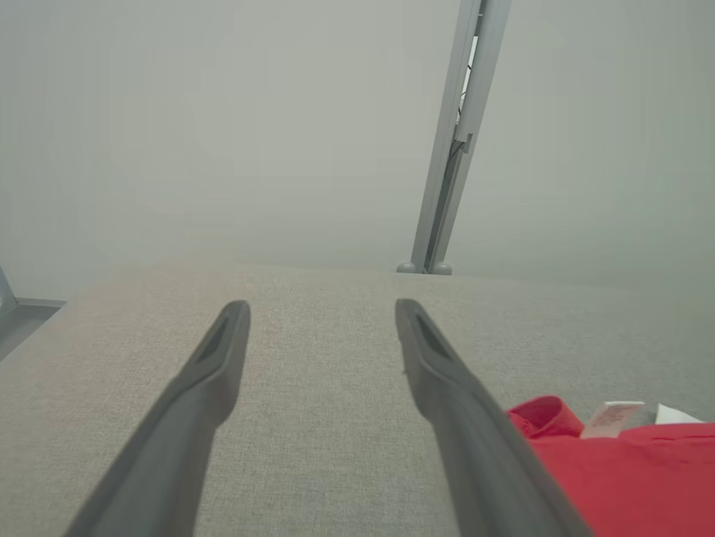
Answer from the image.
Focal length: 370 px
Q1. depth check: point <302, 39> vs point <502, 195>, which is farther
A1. Probably point <502, 195>.

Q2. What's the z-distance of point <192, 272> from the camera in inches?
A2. Somewhere near 18.1 inches.

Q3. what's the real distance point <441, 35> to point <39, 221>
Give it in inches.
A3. Best guess: 35.2 inches.

